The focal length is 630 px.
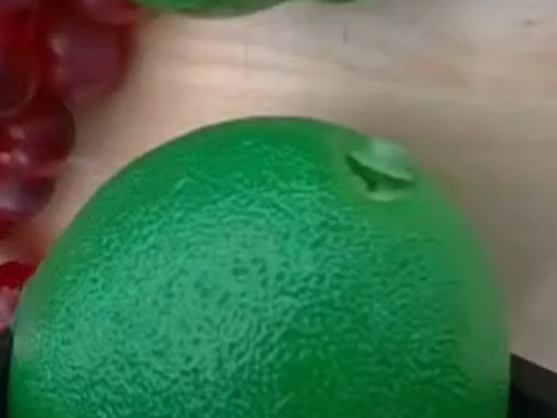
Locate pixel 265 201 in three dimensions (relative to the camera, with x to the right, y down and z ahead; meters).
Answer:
(-0.002, -0.001, 0.071)

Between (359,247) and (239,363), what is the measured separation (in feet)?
0.059

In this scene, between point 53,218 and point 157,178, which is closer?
point 157,178

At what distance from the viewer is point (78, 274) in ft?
0.240

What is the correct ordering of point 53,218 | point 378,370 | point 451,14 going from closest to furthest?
point 378,370 < point 451,14 < point 53,218

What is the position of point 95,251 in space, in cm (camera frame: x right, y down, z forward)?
(-2.2, 0.5, 7.3)

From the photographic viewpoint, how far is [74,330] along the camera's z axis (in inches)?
2.76

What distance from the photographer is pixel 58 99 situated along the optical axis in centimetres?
11.2

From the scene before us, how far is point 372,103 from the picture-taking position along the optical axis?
0.108m

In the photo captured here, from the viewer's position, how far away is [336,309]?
0.068 metres

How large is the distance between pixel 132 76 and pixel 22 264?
2.11 inches

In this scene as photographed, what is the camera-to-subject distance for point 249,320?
0.220 ft

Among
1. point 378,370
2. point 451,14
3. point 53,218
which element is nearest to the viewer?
point 378,370

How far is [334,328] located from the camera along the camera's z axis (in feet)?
0.222

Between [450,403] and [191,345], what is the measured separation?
0.029 metres

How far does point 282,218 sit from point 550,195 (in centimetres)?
5.1

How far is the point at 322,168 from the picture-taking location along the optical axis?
0.242 ft

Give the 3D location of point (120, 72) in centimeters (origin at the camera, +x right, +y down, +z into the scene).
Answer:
(-3.1, -2.7, 11.9)

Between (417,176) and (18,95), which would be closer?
(417,176)

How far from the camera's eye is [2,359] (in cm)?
8.2

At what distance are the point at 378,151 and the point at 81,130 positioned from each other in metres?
0.079

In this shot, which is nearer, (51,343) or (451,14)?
(51,343)

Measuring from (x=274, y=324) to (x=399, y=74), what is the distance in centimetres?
5.4
